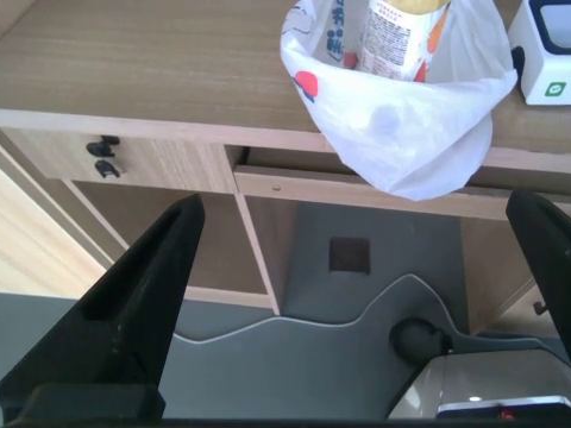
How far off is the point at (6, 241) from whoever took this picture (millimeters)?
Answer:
804 millimeters
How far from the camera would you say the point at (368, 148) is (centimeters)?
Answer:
34.5 centimeters
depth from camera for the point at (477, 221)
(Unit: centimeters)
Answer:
97.6 centimeters
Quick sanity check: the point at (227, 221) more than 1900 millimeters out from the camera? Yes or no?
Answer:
No
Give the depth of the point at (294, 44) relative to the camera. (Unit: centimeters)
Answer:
33.4 centimeters
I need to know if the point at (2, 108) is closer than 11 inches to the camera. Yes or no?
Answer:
No
